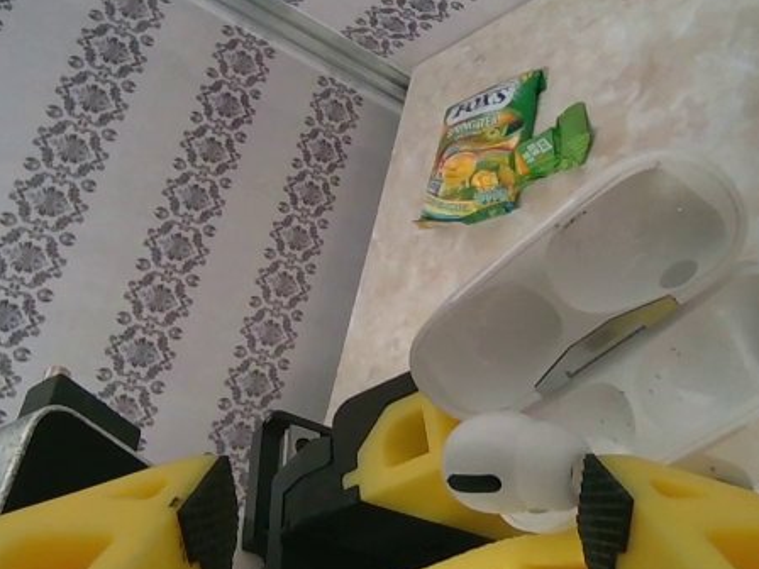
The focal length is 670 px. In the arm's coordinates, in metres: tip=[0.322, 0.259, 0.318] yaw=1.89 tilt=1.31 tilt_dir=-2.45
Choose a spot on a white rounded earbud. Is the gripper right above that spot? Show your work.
White rounded earbud: pixel (510, 466)
Spot straight below the gripper: (474, 502)
Offset right in the picture ≈ 0.008 m
Offset up in the picture ≈ 0.004 m
Picture right, in the arm's axes = (cos(yaw), sin(yaw)) = (cos(1.89), sin(1.89)) = (-0.314, 0.949)
Picture up, in the arm's axes = (-sin(yaw), cos(yaw)) = (-0.949, -0.314)
Move = offset right · picture right + offset up · picture up = 0.008 · (-0.314, 0.949) + 0.004 · (-0.949, -0.314) = (-0.006, 0.006) m
Goal = tip + move = (0.322, 0.259) + (-0.006, 0.006) = (0.316, 0.265) m
Length of the move = √((-0.006)² + 0.006²) = 0.008 m
Lined up (within 0.02 m)? 0.008 < 0.02, so yes
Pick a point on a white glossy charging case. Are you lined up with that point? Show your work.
White glossy charging case: pixel (744, 331)
Spot straight below the gripper: (474, 502)
Offset right in the picture ≈ 0.040 m
Offset up in the picture ≈ 0.015 m
Picture right, in the arm's axes = (cos(yaw), sin(yaw)) = (cos(1.89), sin(1.89)) = (-0.314, 0.949)
Picture up, in the arm's axes = (-sin(yaw), cos(yaw)) = (-0.949, -0.314)
Move = offset right · picture right + offset up · picture up = 0.040 · (-0.314, 0.949) + 0.015 · (-0.949, -0.314) = (-0.027, 0.033) m
Goal = tip + move = (0.322, 0.259) + (-0.027, 0.033) = (0.295, 0.292) m
Length of the move = √((-0.027)² + 0.033²) = 0.043 m
Lined up (within 0.02 m)? 0.043 ≥ 0.02, so no
